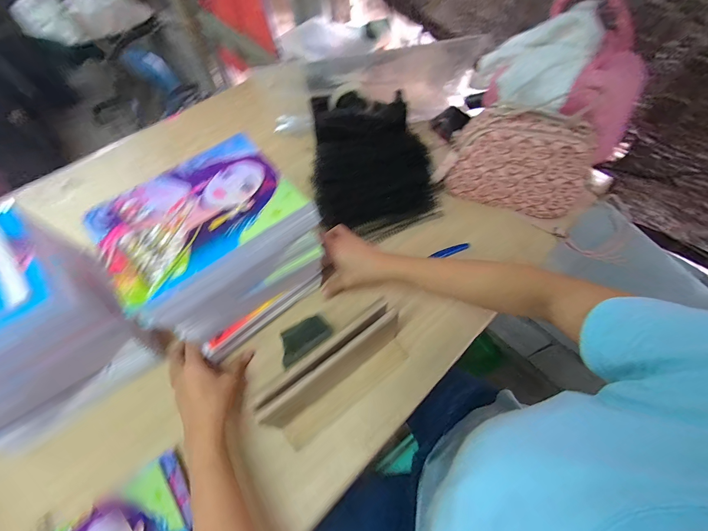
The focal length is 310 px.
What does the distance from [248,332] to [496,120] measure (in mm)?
511

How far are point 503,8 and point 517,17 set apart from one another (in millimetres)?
41

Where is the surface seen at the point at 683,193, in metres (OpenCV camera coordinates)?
(0.670, -0.146, 0.624)

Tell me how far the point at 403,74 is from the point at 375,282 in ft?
1.781

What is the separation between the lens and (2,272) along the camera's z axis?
28.0cm

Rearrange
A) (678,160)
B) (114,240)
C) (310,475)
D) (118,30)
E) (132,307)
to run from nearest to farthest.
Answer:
(132,307) < (114,240) < (310,475) < (678,160) < (118,30)

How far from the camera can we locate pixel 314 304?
0.477m

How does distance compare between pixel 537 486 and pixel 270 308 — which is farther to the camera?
pixel 270 308

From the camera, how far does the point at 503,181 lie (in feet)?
1.763

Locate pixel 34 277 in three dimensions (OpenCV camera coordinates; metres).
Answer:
(-0.296, 0.011, 0.285)

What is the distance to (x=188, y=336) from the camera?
1.216 feet

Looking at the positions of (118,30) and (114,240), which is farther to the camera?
(118,30)

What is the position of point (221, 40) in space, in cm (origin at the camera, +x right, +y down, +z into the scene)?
(-73.4, -124.6, 170.0)

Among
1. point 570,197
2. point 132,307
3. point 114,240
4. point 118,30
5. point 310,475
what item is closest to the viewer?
point 132,307

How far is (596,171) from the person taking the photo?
2.169 feet

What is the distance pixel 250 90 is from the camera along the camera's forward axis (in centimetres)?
70.6

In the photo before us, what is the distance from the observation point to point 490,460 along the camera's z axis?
0.819 feet

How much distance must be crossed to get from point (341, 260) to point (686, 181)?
711 millimetres

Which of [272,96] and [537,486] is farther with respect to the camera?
[272,96]

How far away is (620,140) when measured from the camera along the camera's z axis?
2.039ft

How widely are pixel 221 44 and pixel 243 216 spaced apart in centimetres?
193.8

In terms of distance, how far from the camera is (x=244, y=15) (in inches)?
52.19

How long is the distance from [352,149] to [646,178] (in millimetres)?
615
